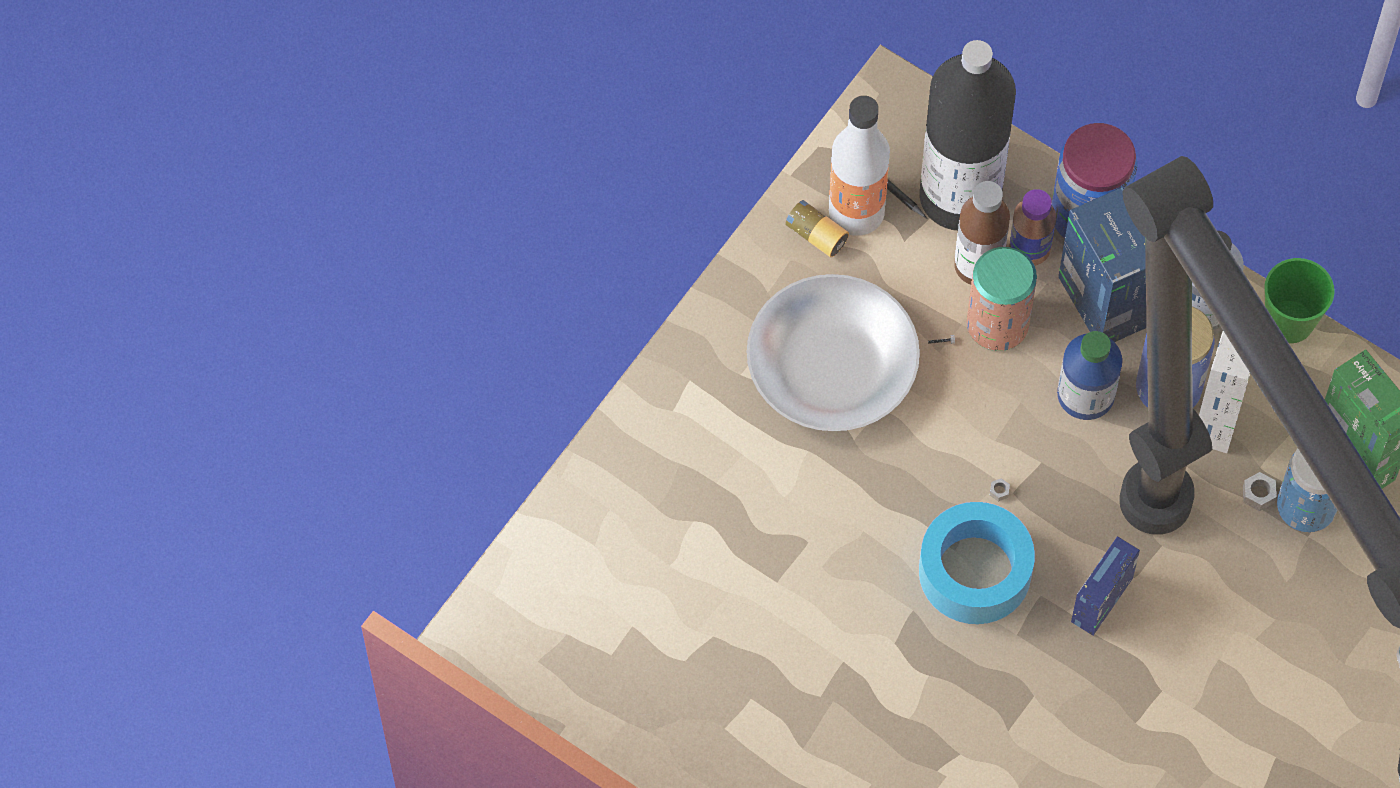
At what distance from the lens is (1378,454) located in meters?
4.200

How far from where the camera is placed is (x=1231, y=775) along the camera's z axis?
4.177 meters

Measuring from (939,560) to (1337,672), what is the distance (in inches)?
16.57

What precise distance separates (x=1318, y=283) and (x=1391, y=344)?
1049 mm

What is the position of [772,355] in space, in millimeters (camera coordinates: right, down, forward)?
(76, -40, 4357)

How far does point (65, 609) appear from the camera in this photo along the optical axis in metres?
5.213

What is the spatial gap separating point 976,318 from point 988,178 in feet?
0.483

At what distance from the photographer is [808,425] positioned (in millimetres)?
4298

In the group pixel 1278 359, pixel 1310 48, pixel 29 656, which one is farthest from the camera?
pixel 1310 48

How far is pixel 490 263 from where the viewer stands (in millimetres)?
5411

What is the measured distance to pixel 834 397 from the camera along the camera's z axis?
14.257 feet

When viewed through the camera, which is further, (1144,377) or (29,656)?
(29,656)

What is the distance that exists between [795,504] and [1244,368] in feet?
1.605

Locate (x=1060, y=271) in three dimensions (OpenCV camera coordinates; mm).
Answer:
(381, -130, 4389)

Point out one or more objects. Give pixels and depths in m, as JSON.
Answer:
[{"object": "box", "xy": [1105, 585], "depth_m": 4.177}]

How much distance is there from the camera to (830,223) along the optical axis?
4.399 m

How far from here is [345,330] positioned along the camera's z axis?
5.372 m

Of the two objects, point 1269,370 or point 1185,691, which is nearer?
point 1269,370
